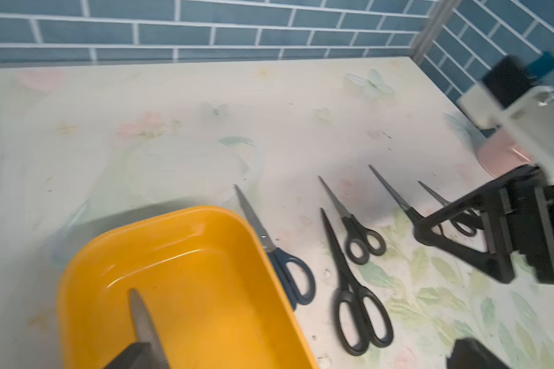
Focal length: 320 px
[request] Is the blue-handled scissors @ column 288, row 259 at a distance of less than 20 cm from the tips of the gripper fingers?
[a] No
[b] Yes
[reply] a
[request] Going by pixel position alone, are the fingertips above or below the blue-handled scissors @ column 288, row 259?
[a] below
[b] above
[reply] a
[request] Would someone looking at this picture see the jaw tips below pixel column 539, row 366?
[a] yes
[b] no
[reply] b
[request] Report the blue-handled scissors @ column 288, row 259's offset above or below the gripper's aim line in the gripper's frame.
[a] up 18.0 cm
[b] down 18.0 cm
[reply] b
